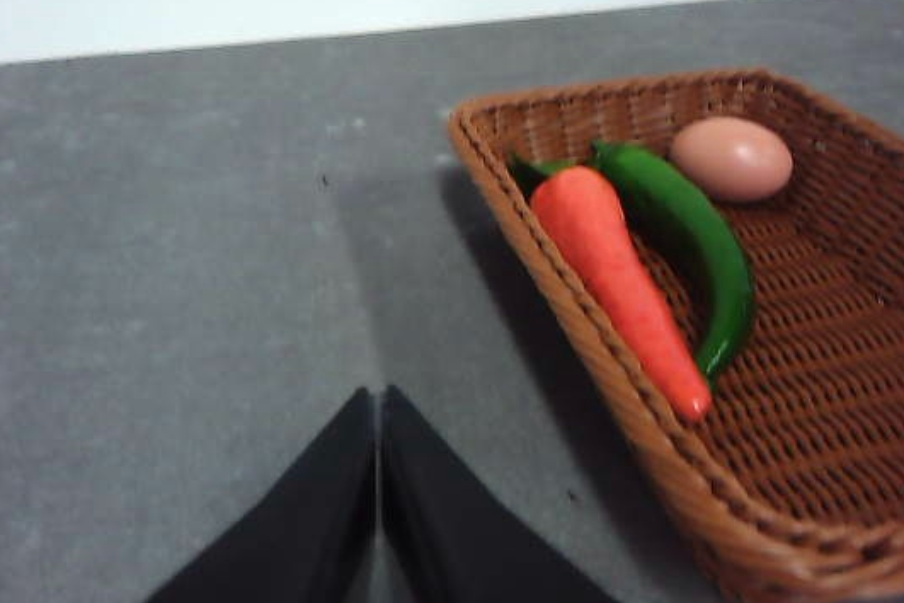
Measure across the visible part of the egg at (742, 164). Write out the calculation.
Actual size ≈ 5.5 cm
Endpoints: (694, 122), (776, 193)
Apparent size = √((776 − 694)² + (193 − 122)²) = 108 px
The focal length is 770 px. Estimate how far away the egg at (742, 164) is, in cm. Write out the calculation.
Depth = focal length × actual size ÷ apparent size = 770 × 5.5 ÷ 108 = 39.2 cm
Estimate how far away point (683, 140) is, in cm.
41.3
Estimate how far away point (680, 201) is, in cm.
36.2
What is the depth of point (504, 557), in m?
0.07
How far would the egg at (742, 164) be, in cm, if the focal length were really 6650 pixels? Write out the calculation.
Depth = focal length × actual size ÷ apparent size = 6650 × 5.5 ÷ 108 = 338.7 cm
